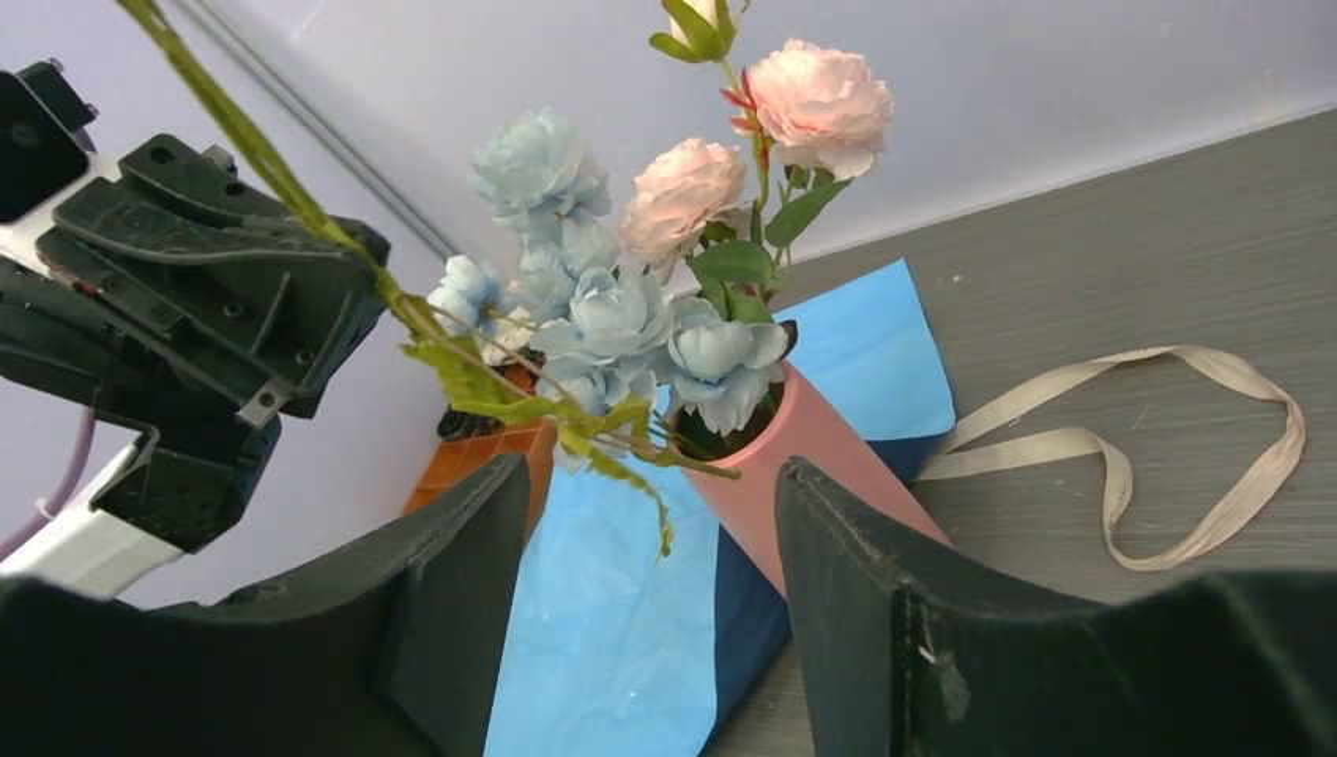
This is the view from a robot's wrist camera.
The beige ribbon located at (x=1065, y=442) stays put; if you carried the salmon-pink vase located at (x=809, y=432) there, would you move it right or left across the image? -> right
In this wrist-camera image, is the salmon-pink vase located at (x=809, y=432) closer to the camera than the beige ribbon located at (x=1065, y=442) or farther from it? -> closer
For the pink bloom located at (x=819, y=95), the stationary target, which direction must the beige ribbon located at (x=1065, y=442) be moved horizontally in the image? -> left
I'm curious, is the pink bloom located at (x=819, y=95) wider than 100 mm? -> no
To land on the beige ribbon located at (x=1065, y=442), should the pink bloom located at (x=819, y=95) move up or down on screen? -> down
